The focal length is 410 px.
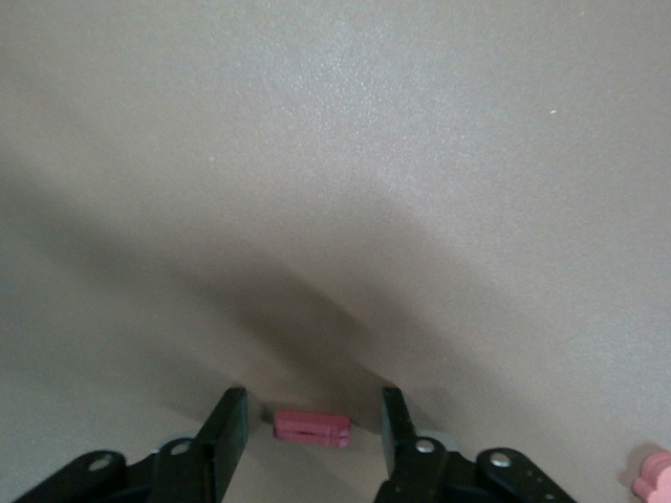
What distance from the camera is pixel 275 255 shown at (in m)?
0.144

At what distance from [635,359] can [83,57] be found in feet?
0.731

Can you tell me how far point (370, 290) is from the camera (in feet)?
0.479

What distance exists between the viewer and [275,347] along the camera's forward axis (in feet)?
0.490

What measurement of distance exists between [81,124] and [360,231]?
10.2 cm

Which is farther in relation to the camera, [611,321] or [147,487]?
[611,321]

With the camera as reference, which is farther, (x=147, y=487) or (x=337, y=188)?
(x=337, y=188)

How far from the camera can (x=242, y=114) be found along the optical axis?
0.137m

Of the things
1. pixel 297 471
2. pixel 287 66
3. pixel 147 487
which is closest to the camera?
pixel 147 487

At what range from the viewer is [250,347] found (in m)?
0.149

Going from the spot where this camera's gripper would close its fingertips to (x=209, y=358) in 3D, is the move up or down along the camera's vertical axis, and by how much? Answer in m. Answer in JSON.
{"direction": "up", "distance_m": 0.024}

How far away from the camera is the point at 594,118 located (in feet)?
0.448

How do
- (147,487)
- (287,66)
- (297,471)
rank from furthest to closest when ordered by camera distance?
(297,471)
(287,66)
(147,487)

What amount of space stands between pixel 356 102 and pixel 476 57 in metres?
0.042

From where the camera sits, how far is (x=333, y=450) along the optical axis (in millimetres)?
156

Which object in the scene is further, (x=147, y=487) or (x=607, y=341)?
(x=607, y=341)

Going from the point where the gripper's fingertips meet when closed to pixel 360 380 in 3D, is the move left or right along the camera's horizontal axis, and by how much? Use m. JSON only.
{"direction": "right", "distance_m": 0.018}

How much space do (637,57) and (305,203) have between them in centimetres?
12.1

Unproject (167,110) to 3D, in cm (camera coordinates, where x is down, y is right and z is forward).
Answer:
(-4.9, -5.8, 13.7)

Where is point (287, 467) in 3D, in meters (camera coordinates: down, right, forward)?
(0.082, -0.020, 0.157)

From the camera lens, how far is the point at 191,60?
134 mm

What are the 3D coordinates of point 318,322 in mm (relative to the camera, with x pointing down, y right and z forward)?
(24, -8, 148)

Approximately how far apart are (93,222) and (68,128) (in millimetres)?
33

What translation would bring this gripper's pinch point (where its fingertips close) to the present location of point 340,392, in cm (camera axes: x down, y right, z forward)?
(-1.1, 1.1, -1.2)

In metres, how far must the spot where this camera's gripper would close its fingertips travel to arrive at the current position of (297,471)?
0.023

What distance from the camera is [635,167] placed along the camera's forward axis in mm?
139
